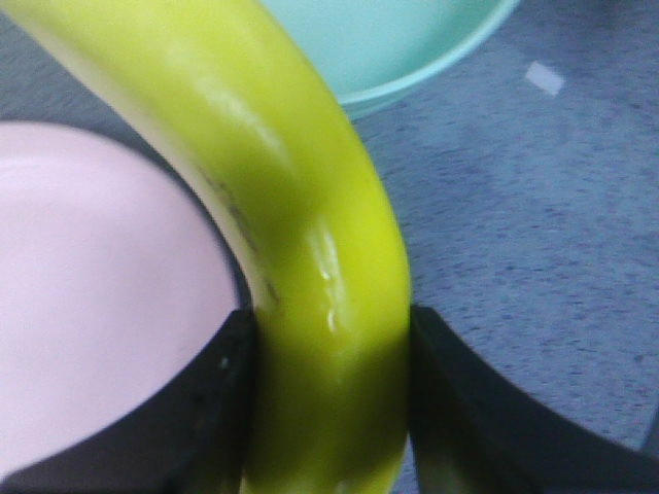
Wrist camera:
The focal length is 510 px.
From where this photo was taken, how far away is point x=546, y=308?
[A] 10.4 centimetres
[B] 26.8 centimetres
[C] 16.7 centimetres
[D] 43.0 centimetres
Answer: B
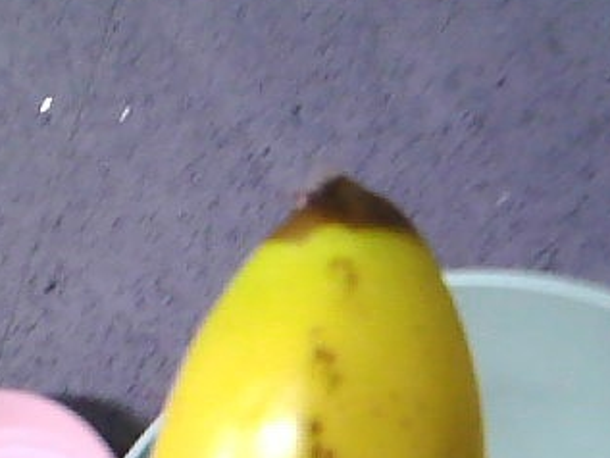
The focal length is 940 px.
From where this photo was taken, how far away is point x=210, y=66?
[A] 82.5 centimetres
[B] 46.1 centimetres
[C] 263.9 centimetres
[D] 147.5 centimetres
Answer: B
